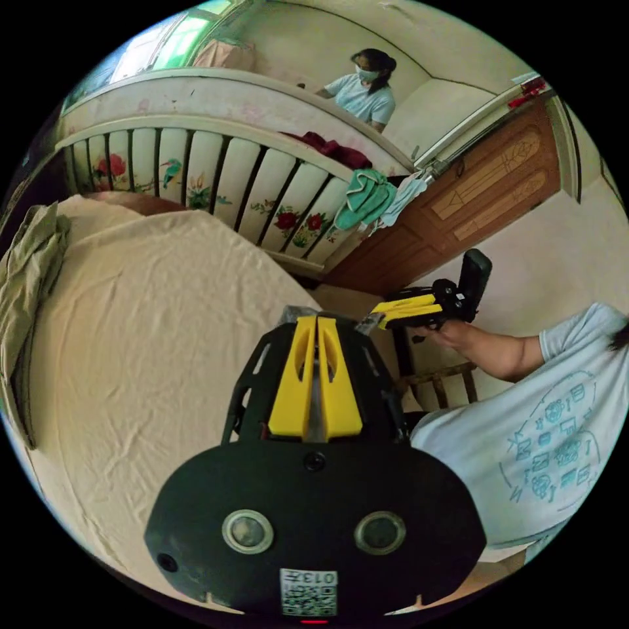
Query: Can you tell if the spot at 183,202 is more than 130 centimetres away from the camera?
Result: Nope.
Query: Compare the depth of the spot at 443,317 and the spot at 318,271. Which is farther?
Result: Comparing how far the spot at 443,317 and the spot at 318,271 are from the camera, the farther is the spot at 318,271.
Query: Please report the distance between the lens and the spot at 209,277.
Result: Measured from the camera, the spot at 209,277 is 28.2 centimetres away.
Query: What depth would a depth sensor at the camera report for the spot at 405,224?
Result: The camera's distance to the spot at 405,224 comes out to 104.9 centimetres.
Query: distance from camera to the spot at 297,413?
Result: In this image, the depth of the spot at 297,413 is roughly 6.5 centimetres.
